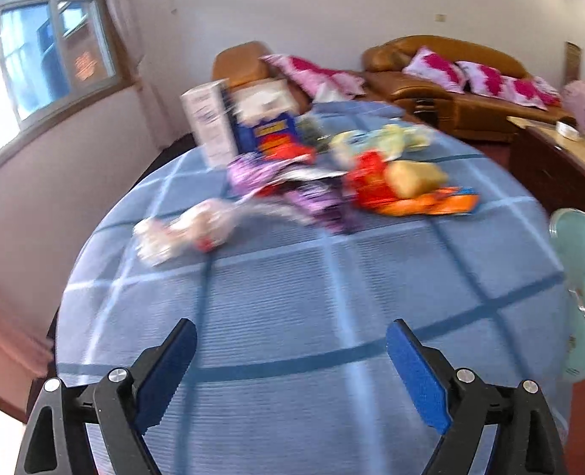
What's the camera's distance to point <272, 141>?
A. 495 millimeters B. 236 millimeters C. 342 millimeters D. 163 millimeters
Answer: C
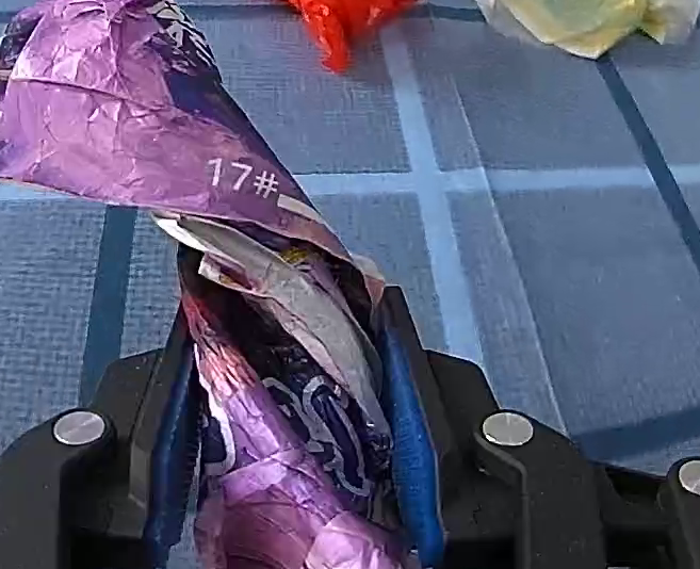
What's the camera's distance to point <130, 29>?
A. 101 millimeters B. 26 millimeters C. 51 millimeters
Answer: A
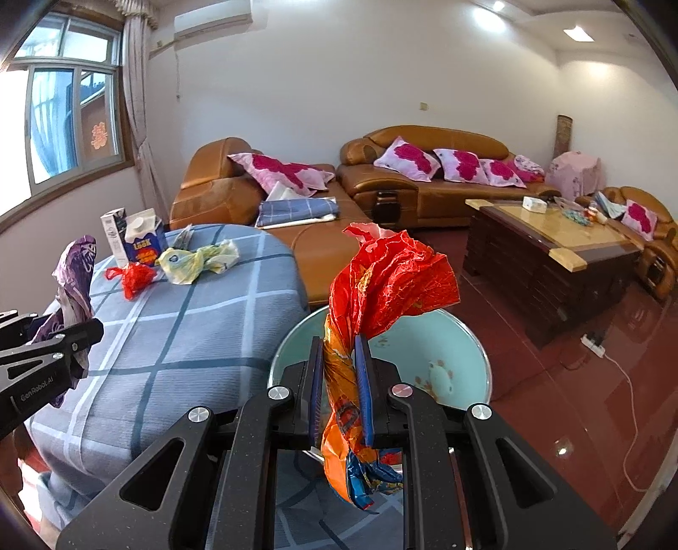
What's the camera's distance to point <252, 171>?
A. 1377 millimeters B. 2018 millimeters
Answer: A
